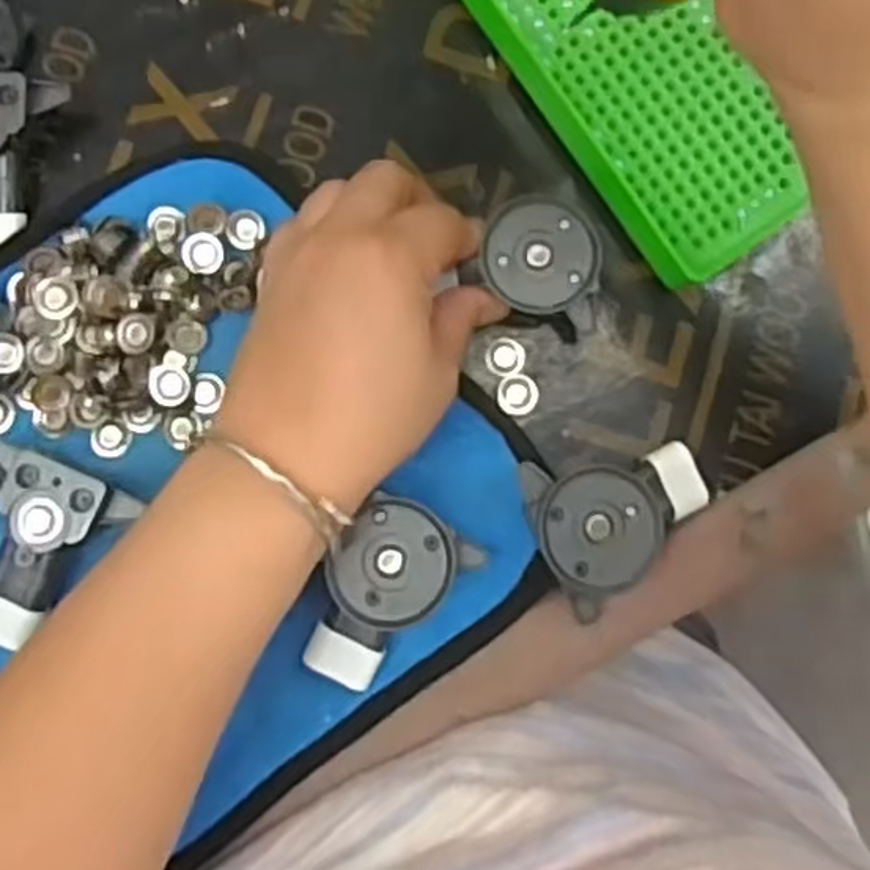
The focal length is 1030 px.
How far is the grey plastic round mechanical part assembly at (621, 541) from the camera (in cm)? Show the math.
Endpoints: (548, 571), (695, 459)
Actual size ≈ 6.6 cm
Size in pixels = sqrt((695 - 548)^2 + (571 - 459)^2) = 185 px
Depth = focal length * actual size / size in pixels = 1030 * 6.6 / 185 = 36.7 cm
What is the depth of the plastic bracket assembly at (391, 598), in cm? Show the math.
Endpoints: (438, 519), (313, 674)
Actual size ≈ 6.9 cm
Size in pixels = sqrt((438 - 313)^2 + (674 - 519)^2) = 199 px
Depth = focal length * actual size / size in pixels = 1030 * 6.9 / 199 = 35.7 cm
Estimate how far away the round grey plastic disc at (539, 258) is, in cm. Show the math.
Endpoints: (541, 196), (541, 321)
Actual size ≈ 4.5 cm
Size in pixels = 321 - 196 = 125 px
Depth = focal length * actual size / size in pixels = 1030 * 4.5 / 125 = 37.1 cm
